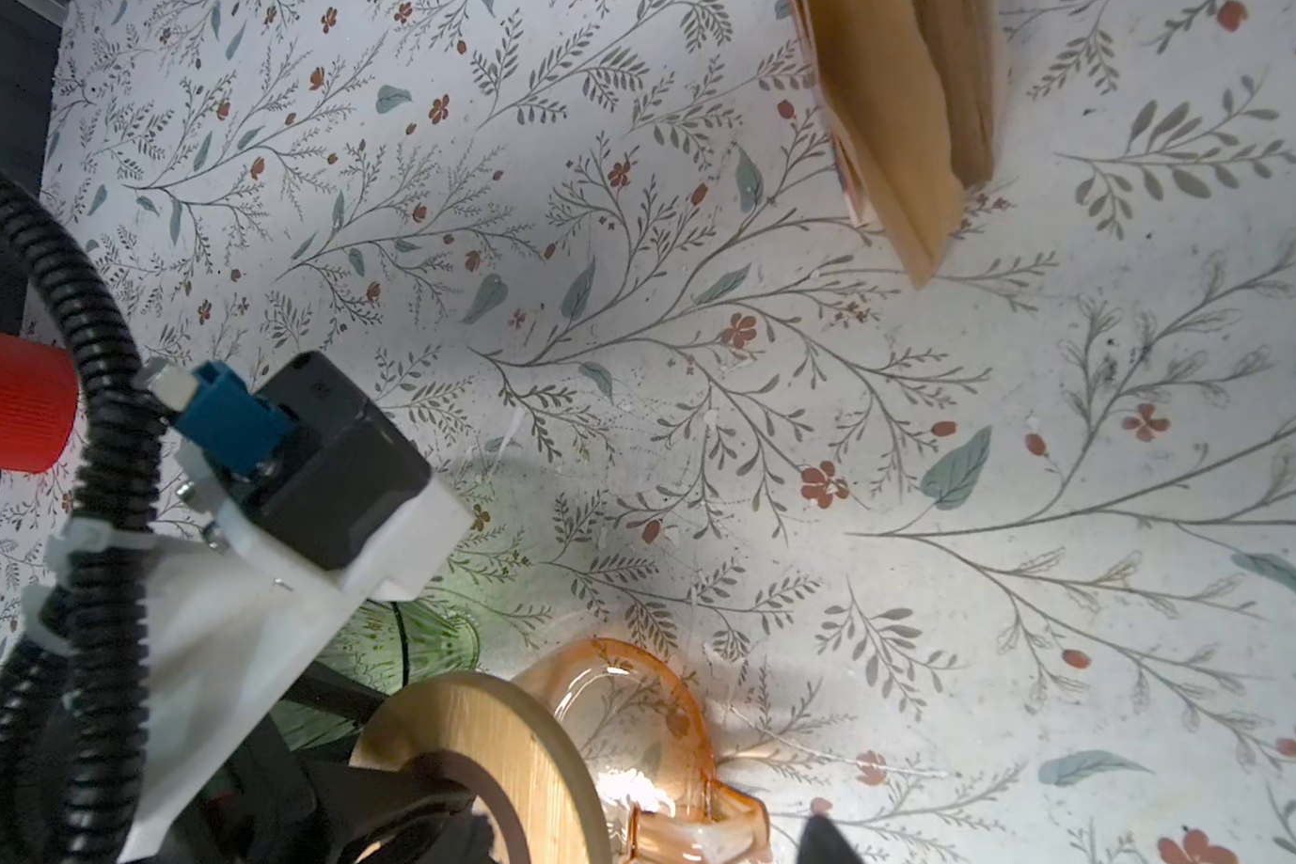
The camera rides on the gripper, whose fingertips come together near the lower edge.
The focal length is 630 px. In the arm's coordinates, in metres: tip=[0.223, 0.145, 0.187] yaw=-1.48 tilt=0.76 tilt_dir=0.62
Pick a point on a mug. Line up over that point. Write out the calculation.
Mug: pixel (680, 767)
Spot straight below the gripper: (833, 695)
Offset right in the image ≈ -0.066 m
Offset up in the image ≈ -0.031 m
Image right, in the arm's axes = (cos(yaw), sin(yaw)) = (cos(-1.48), sin(-1.48)) = (0.091, -0.996)
Image up, in the arm's axes = (-sin(yaw), cos(yaw)) = (0.996, 0.091)
Move = offset right · image right + offset up · image up = -0.066 · (0.091, -0.996) + (-0.031) · (0.996, 0.091) = (-0.037, 0.063) m
Goal = tip + move = (0.223, 0.145) + (-0.037, 0.063) = (0.186, 0.208) m
Distance to move = √((-0.037)² + 0.063²) = 0.073 m
Lined up before moving (within 0.02 m)? 0.073 ≥ 0.02, so no
